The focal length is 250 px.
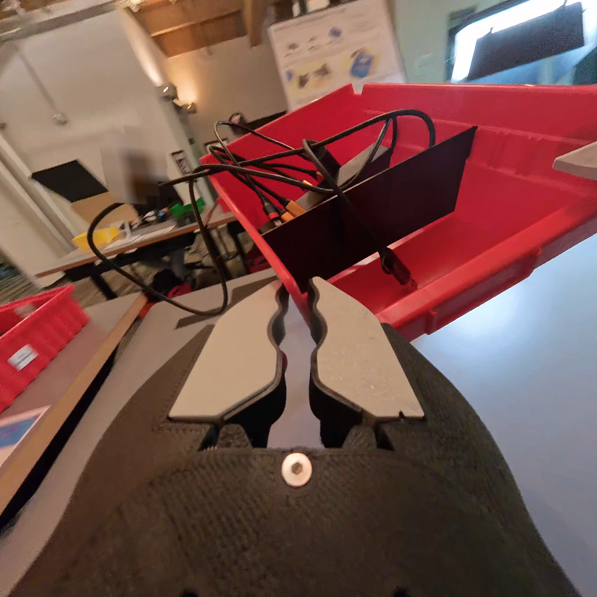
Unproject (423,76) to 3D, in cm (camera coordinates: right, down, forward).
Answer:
(200.2, -356.6, 402.6)

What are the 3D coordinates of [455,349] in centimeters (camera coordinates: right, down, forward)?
(24.1, 7.9, 38.5)

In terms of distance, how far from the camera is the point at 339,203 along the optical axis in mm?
186

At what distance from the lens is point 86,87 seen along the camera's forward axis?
135.22 inches

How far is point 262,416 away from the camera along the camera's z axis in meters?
0.071

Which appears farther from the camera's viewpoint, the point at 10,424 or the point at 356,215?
the point at 10,424

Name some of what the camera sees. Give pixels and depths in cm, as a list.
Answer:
- white table [516,387]: 31.7 cm
- red bin [452,258]: 22.0 cm
- black divider [371,219]: 20.5 cm

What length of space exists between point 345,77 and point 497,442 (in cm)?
77.4

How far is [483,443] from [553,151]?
0.216m

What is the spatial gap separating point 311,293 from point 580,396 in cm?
38.2

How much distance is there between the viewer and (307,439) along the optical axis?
328mm

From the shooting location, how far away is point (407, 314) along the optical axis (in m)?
0.133

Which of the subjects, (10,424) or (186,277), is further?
(186,277)

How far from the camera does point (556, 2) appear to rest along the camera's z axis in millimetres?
434

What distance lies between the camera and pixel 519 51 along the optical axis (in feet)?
1.536

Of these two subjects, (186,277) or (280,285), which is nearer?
(280,285)

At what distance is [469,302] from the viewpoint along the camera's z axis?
0.486 ft

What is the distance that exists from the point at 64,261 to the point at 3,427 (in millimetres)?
1957
